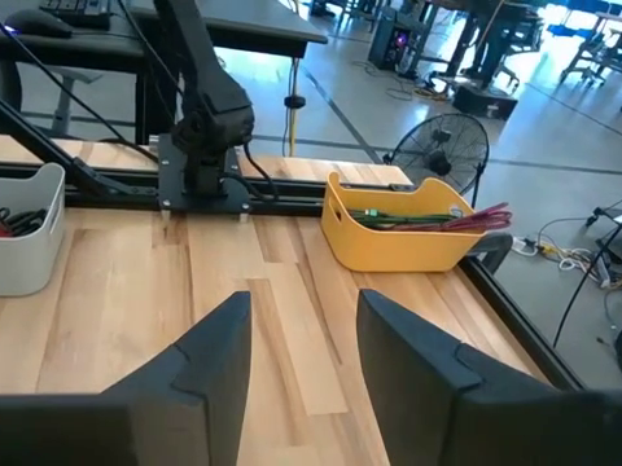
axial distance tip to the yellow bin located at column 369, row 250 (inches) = 15.1
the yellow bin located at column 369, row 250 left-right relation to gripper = right
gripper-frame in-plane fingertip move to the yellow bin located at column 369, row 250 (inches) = 4.6 to the right, then 5.7 down
